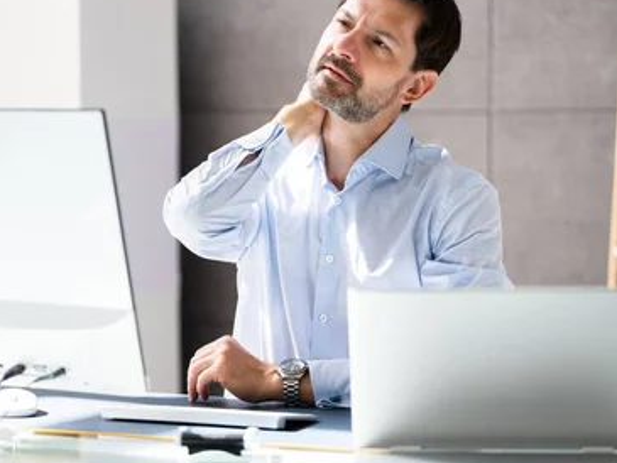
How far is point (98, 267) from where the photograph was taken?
2181 millimetres

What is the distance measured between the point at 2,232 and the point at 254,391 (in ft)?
2.00

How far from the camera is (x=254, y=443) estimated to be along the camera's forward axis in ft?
7.40

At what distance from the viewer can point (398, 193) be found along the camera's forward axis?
296 cm

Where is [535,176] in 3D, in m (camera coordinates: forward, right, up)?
(5.06, 0.73, 0.18)

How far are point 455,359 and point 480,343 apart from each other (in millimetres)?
38

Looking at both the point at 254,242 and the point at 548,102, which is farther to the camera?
the point at 548,102

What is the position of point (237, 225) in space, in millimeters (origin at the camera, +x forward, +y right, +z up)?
(3013, -138, 11)

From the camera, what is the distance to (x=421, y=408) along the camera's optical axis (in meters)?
2.04

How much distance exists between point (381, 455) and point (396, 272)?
34.0 inches

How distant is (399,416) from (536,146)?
3.11 meters

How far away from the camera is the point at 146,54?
198 inches

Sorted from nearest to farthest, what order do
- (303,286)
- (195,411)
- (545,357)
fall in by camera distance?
(545,357) → (195,411) → (303,286)

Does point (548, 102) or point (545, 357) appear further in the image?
point (548, 102)

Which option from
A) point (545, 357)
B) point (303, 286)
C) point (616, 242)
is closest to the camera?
point (545, 357)

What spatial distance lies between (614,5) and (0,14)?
6.36ft

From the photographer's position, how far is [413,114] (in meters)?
5.14

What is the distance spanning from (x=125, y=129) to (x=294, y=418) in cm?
264

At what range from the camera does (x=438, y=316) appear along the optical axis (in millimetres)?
1996

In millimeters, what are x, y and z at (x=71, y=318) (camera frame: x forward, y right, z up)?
(2211, -339, -125)

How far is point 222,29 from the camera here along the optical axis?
5.31 m

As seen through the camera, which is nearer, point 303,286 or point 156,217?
point 303,286

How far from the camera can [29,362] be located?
225cm
